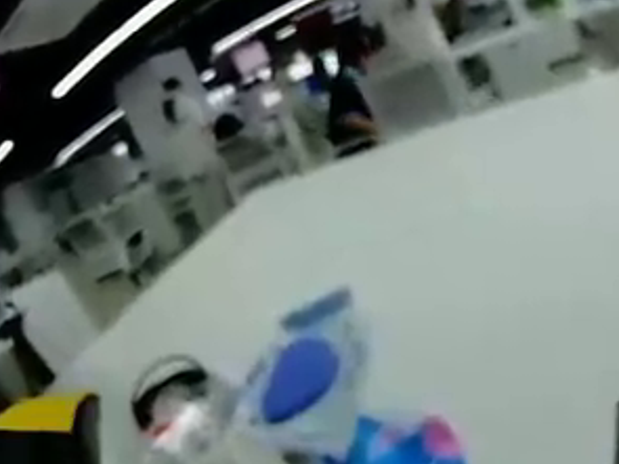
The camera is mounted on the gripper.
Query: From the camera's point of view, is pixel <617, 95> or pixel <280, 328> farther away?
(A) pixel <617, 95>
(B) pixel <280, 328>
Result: A
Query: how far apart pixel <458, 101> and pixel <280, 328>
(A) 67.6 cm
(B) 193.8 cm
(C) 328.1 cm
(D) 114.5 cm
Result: B
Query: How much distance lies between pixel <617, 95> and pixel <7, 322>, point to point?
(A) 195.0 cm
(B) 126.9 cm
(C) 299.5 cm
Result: B
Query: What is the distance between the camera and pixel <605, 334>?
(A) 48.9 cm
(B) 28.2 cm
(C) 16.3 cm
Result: B
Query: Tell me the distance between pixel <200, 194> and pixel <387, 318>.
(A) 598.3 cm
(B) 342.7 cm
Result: B
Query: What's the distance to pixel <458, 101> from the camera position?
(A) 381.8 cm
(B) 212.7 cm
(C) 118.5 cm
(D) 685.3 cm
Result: B
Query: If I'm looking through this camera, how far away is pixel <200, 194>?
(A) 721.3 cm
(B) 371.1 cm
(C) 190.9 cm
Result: B
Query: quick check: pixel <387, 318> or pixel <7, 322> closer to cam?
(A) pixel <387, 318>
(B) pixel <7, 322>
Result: A
